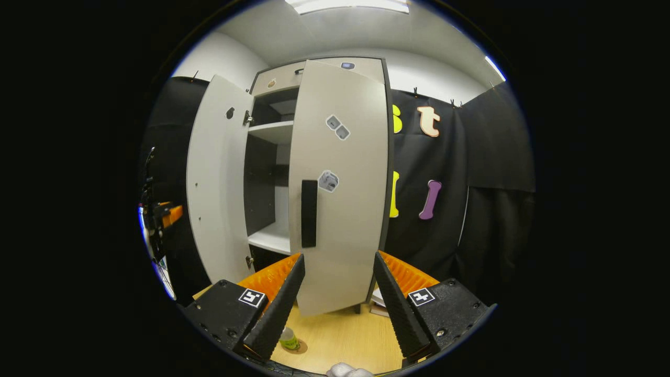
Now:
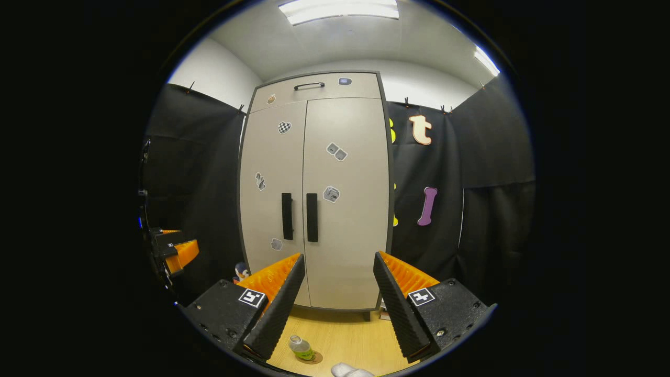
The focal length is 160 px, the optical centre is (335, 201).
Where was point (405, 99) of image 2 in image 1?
[414, 89]
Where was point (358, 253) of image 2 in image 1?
[353, 244]
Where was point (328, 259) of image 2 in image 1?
[322, 249]
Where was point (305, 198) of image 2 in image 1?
[301, 185]
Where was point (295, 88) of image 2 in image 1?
[296, 72]
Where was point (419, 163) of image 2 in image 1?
[425, 155]
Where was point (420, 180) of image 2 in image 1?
[424, 173]
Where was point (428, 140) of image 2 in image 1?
[435, 132]
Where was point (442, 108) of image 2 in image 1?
[451, 101]
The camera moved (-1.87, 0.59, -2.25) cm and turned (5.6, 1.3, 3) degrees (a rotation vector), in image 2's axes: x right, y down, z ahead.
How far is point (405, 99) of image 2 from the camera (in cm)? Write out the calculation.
Match in image 1: (414, 89)
Lens distortion: too large to triangulate
Estimated depth ~ 87.8 cm
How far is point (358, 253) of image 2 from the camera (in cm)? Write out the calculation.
Match in image 1: (353, 244)
Lens distortion: too large to triangulate
Estimated depth ~ 44.1 cm
